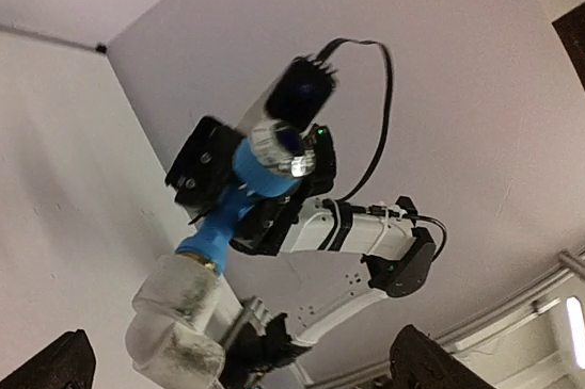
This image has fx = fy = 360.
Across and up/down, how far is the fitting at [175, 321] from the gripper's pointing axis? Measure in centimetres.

left: 3.1, then down: 3.6

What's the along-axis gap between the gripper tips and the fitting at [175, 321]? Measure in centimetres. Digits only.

4.2

